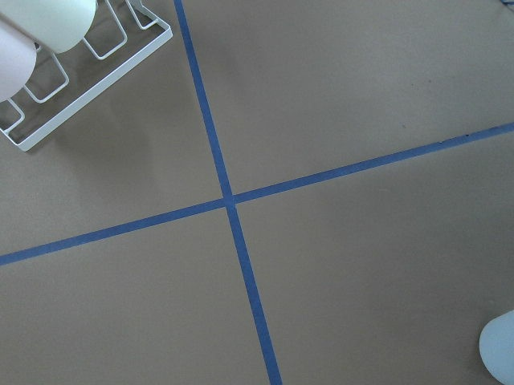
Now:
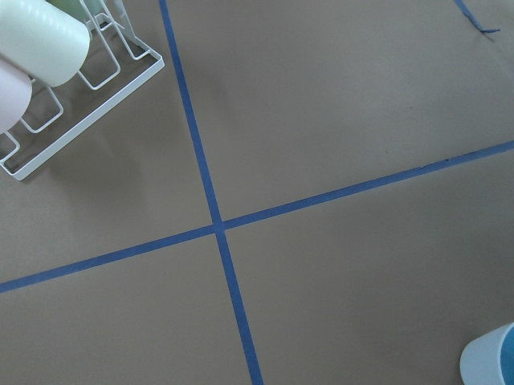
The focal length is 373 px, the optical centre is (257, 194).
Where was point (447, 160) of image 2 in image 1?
[467, 135]
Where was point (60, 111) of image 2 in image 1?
[66, 80]
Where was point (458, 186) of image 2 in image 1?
[479, 162]
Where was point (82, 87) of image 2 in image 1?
[88, 56]
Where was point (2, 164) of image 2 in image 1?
[7, 134]
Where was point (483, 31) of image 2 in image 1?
[505, 3]
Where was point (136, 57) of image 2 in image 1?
[143, 26]
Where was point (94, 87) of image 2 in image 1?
[100, 57]
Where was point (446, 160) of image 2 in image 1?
[466, 135]
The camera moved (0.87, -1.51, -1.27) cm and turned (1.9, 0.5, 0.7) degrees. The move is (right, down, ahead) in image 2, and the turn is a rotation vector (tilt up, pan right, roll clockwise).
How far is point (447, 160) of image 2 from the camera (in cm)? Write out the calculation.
Match in image 1: (467, 135)
Lens distortion: small
Corrected for the turn = (467, 135) rotated by (-1.9, -0.5, -0.7) degrees = (461, 145)
Parallax in y = 145 - 160 = -15 px
Pixels from centre = 145 - 194 = -49 px
Depth = (focal length · move down - pixels from centre · move ahead) / parallax = (373 · (-1.51) - (-49) · (-1.27)) / (-15) = (-563.23 - 62.23) / (-15) = -625.46 / (-15) = 41.7 cm
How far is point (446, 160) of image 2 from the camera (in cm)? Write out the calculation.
Match in image 1: (466, 135)
Lens distortion: small
Corrected for the turn = (466, 135) rotated by (-1.9, -0.5, -0.7) degrees = (460, 145)
Parallax in y = 145 - 160 = -15 px
Pixels from centre = 145 - 194 = -49 px
Depth = (focal length · move down - pixels from centre · move ahead) / parallax = (373 · (-1.51) - (-49) · (-1.27)) / (-15) = (-563.23 - 62.23) / (-15) = -625.46 / (-15) = 41.7 cm
